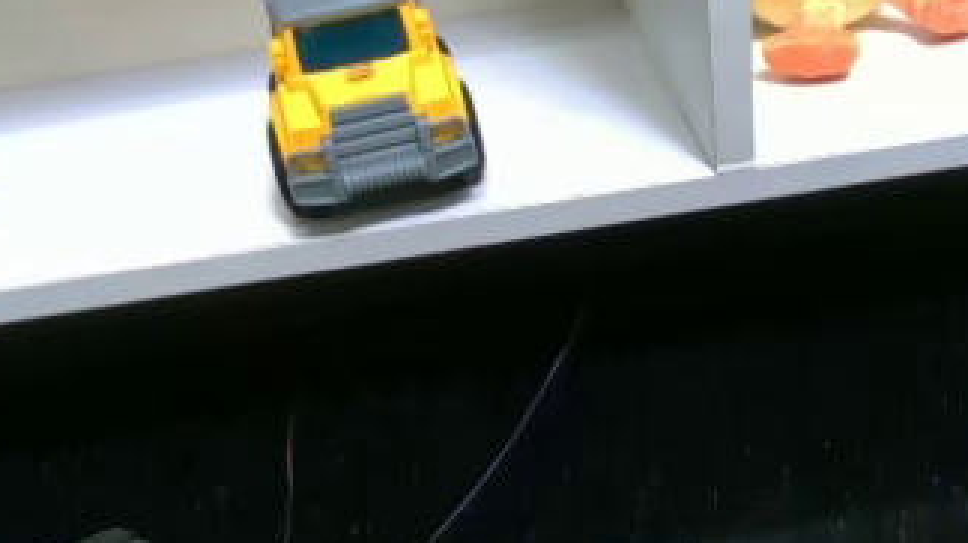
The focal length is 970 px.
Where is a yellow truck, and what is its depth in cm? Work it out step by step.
Location: (374, 111)
Endpoints: (269, 84), (445, 49)
Size in pixels = √((445 - 269)² + (84 - 49)²) = 179 px
True size ≈ 5.4 cm
Distance from the camera = focal length × true size / size in pixels = 970 × 5.4 / 179 = 29.3 cm
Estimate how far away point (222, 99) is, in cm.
40.3
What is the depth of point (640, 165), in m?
0.309
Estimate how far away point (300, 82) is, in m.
0.290
